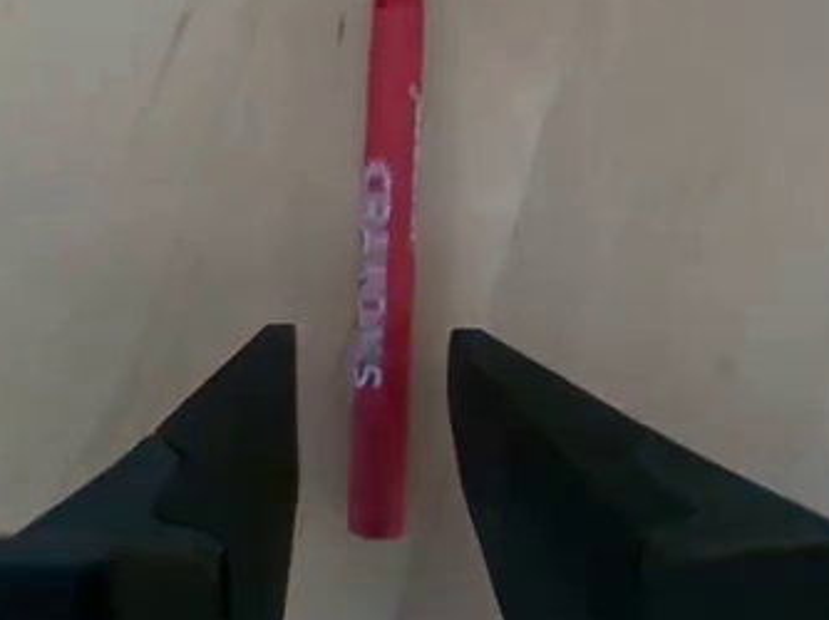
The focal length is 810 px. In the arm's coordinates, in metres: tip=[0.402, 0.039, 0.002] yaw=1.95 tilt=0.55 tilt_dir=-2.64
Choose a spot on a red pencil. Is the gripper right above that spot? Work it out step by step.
Red pencil: pixel (383, 363)
Spot straight below the gripper: (384, 367)
Offset right in the picture ≈ 0.000 m
Offset up in the picture ≈ 0.001 m
Picture right, in the arm's axes = (cos(yaw), sin(yaw)) = (cos(1.95), sin(1.95)) = (-0.370, 0.929)
Picture up, in the arm's axes = (-sin(yaw), cos(yaw)) = (-0.929, -0.370)
Move = offset right × picture right + offset up × picture up = 0.000 × (-0.370, 0.929) + 0.001 × (-0.929, -0.370) = (-0.001, 0.000) m
New position = tip + move = (0.402, 0.039) + (-0.001, 0.000) = (0.401, 0.039) m
Length of the move = √((-0.001)² + 0.000²) = 0.001 m
Lined up (within 0.02 m)? 0.001 < 0.02, so yes
